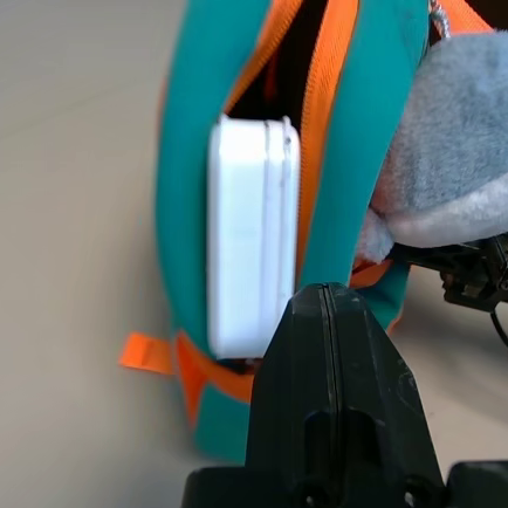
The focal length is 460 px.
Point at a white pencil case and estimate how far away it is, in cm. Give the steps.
Pixel: (251, 235)
Edges: (246, 359), (255, 121)
Size in the image = sqrt((255 - 246)^2 + (359 - 121)^2) = 238 px
Physical size: about 8.1 cm
Depth = focal length * physical size / size in the image = 460 * 8.1 / 238 = 15.7 cm
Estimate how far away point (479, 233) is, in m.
0.176
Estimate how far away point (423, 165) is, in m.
0.163
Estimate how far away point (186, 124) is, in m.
0.152
